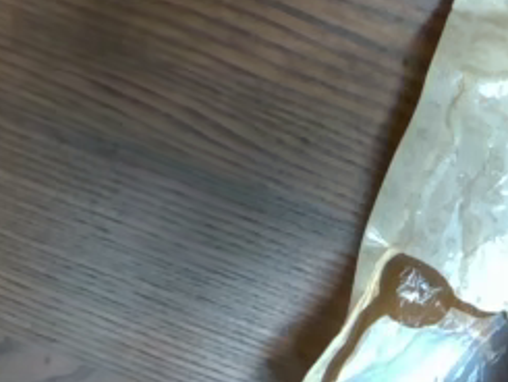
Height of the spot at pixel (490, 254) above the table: 1 in
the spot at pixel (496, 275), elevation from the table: 1 in
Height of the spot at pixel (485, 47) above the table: 0 in
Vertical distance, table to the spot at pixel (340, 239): 0 in
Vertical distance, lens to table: 8 in
